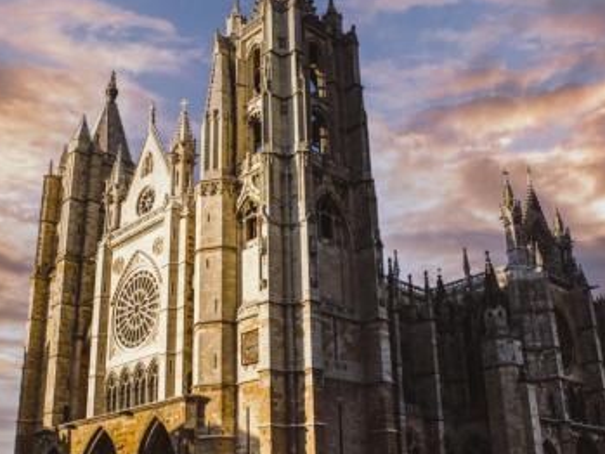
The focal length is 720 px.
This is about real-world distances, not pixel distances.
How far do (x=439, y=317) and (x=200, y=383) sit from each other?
61.3 ft

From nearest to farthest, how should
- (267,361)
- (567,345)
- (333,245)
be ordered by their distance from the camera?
(267,361) → (333,245) → (567,345)

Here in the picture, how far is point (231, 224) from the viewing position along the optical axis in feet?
114

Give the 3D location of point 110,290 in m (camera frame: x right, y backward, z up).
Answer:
(-11.23, -41.40, -3.68)

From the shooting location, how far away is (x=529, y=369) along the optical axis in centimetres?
4494

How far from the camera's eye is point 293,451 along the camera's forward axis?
96.3 feet

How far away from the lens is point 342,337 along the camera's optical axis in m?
33.4

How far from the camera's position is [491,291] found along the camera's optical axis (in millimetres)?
44708

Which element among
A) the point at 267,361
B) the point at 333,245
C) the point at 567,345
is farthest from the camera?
the point at 567,345

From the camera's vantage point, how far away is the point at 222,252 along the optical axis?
34.0m

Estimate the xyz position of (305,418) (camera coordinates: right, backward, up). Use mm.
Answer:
(136, -29718, -7965)

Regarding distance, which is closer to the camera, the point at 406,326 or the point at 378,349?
the point at 378,349

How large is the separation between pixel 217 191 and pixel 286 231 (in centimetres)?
451

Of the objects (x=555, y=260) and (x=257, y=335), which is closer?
(x=257, y=335)

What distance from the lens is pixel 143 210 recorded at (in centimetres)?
4219

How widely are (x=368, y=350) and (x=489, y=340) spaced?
10.8 meters

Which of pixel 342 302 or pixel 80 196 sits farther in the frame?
pixel 80 196

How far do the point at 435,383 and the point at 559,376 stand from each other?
34.3 ft

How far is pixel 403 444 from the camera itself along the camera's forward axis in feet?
108

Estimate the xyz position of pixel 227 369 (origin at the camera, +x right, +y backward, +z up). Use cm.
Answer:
(-333, -3176, -637)

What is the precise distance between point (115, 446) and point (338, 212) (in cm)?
1580

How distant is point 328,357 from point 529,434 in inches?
565

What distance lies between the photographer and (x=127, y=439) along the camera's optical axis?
109ft
